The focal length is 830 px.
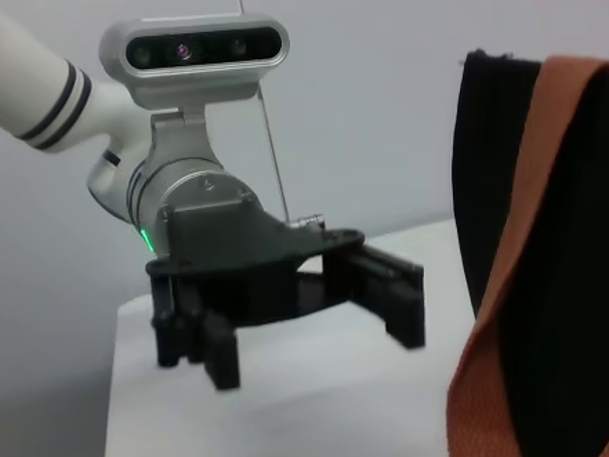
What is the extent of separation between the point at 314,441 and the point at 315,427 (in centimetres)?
1.6

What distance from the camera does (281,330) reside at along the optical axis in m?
0.660

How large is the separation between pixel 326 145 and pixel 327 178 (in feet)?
0.114

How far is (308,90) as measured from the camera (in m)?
0.853

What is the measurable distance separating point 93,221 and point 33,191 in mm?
65

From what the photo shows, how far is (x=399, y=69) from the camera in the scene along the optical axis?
0.870 meters

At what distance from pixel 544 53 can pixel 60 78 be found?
56.5cm

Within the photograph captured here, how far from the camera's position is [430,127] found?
2.913 feet

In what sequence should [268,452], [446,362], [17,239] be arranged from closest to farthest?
[268,452]
[446,362]
[17,239]

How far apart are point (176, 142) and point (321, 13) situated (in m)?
0.391

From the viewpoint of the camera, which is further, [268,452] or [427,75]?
[427,75]

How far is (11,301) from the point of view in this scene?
0.831 meters

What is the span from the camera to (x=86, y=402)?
86.7 centimetres

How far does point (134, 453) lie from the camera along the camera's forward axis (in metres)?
0.499

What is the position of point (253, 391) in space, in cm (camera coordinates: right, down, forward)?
(-3.4, 10.7, 55.6)

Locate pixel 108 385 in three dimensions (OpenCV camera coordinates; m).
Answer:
(-0.203, 0.163, 0.868)

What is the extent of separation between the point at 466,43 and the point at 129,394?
51.6cm

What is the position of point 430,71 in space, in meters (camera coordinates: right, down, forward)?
(0.131, -0.165, 0.877)

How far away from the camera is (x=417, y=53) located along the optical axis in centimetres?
87.1

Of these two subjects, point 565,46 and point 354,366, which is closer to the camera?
point 354,366

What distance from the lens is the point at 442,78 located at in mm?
881

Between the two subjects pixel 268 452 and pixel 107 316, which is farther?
pixel 107 316

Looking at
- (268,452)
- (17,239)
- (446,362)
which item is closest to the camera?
(268,452)
